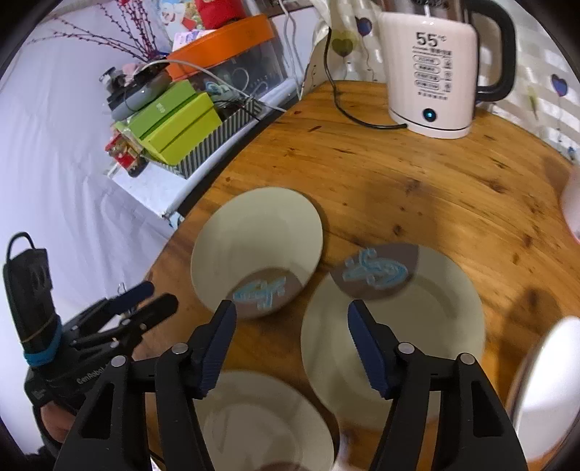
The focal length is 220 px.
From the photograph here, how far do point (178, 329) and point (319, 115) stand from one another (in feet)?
1.280

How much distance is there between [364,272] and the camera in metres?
0.176

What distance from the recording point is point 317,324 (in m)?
0.168

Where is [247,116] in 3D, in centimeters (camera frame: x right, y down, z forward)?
(-8.9, -27.0, 40.2)

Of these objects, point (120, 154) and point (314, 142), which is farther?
point (120, 154)

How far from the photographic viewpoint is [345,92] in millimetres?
361

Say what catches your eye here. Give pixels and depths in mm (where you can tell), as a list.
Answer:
- cream bowl (254, 239): 238 mm
- cream plate (417, 326): 147 mm
- white kettle (431, 73)

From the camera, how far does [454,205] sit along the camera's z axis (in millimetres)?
189

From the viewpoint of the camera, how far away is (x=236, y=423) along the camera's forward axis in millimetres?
153

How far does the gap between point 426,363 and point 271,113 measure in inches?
20.37

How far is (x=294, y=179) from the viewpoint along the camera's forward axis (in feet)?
0.900

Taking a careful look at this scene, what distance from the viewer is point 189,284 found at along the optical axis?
0.251 meters

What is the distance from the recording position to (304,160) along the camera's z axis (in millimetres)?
288

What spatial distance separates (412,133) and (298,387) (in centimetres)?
34.2

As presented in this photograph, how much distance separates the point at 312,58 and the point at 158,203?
0.406 m

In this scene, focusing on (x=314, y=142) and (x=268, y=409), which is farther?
(x=314, y=142)

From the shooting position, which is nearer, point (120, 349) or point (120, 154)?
point (120, 349)

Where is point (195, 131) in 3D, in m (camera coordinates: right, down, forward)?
(-0.186, -0.227, 0.371)
